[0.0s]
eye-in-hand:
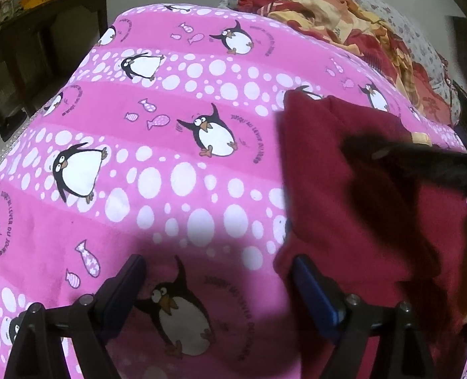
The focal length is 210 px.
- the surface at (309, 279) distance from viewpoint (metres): 0.090
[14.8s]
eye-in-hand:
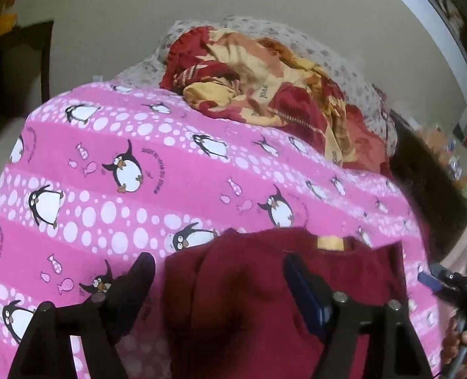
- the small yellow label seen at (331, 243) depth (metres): 0.246
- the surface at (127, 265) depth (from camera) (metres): 0.180
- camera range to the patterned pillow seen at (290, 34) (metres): 0.660
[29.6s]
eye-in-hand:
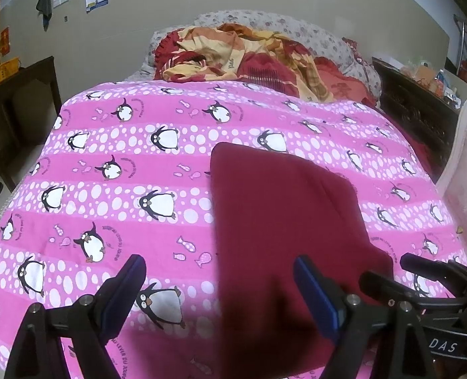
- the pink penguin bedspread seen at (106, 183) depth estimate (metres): 0.275
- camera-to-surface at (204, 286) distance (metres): 0.196
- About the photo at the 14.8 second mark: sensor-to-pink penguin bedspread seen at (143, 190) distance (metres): 0.208
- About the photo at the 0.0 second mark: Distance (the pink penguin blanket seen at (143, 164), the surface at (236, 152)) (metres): 0.072
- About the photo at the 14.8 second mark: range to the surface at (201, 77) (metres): 0.444
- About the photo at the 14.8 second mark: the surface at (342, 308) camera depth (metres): 0.064
